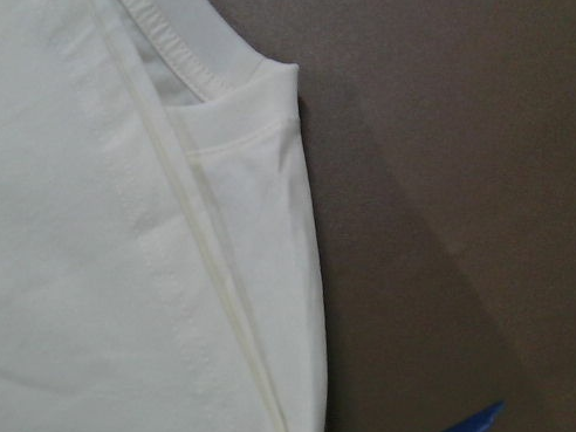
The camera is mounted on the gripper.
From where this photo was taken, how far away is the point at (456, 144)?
Its depth is about 206 millimeters.
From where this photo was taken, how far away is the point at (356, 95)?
Its depth is about 210 millimeters.
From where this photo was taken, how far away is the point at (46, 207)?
Its depth is about 212 millimeters.
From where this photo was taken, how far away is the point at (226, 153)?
Its depth is about 208 millimeters.
